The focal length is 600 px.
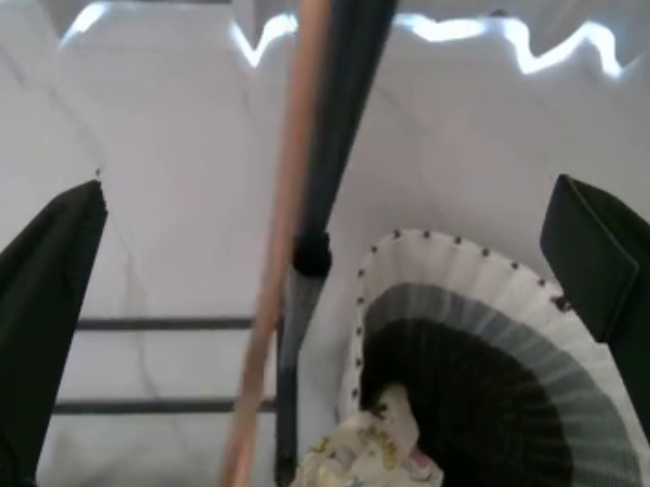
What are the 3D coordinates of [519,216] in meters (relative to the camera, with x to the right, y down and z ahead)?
(0.378, -0.054, 1.192)

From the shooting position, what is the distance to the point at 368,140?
1.202 meters

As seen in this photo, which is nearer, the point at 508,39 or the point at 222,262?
the point at 222,262

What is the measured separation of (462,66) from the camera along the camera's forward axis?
126.9cm

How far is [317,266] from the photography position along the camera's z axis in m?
0.359

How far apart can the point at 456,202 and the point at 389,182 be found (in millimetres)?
138

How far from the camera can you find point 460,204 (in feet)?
3.887

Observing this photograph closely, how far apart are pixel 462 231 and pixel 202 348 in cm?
53.9

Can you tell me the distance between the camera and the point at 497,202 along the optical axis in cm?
119.5

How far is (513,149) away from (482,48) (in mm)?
239

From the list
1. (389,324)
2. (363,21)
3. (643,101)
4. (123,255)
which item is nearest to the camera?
(363,21)

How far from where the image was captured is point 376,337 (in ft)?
3.053

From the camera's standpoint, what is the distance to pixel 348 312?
1099 mm

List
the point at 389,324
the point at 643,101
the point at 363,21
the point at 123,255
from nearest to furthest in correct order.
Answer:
the point at 363,21 → the point at 389,324 → the point at 123,255 → the point at 643,101

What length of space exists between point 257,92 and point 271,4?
175mm

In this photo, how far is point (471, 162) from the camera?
1.211 meters

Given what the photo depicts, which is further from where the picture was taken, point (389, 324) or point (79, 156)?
point (79, 156)

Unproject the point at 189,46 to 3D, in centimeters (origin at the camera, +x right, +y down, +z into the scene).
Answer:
(-28.6, -41.5, 121.3)

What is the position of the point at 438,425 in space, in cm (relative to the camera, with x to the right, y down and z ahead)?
(18.0, 29.2, 98.7)

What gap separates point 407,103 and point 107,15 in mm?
664

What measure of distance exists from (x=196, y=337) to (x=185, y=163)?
0.340 metres

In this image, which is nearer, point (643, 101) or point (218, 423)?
point (218, 423)

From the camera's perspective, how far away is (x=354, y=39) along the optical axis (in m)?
0.166
